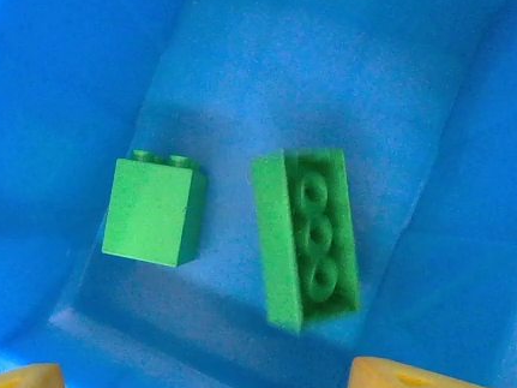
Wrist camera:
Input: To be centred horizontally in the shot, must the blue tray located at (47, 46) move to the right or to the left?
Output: right
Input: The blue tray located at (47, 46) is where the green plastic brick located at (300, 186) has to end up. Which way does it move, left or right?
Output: left
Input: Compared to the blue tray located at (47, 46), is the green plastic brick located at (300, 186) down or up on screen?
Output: down
